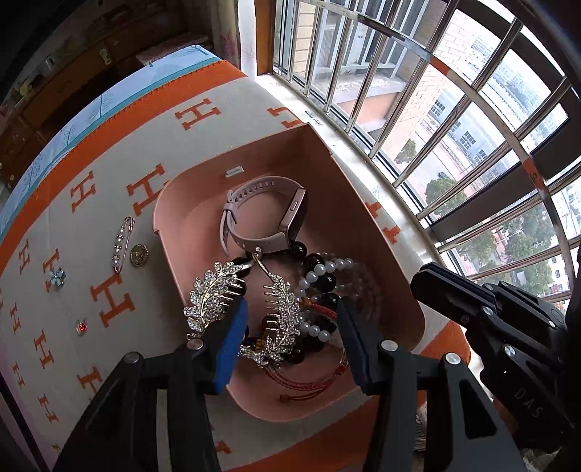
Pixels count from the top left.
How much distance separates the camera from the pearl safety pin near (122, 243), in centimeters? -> 16.7 centimeters
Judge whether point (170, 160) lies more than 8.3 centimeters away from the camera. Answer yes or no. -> yes
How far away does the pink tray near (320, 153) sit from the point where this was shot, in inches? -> 6.2 inches
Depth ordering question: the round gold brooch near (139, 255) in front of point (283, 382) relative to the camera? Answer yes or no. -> no
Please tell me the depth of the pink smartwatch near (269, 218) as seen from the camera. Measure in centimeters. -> 17.9 centimeters
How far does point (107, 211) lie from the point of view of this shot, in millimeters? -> 174 millimeters
